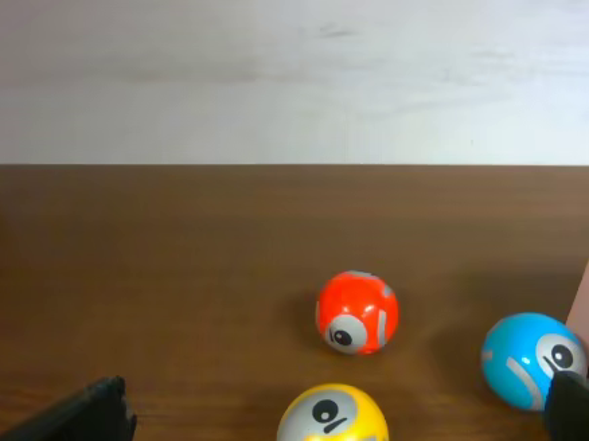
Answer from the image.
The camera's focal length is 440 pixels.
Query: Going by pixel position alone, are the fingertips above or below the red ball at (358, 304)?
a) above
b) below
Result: b
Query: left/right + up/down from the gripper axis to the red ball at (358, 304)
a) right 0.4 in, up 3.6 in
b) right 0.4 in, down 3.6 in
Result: b
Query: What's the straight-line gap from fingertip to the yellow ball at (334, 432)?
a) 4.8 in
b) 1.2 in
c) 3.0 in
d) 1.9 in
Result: a
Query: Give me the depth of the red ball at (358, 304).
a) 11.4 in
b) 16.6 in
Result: a
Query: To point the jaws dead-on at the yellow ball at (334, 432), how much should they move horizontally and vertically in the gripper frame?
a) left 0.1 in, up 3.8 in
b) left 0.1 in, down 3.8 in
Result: b
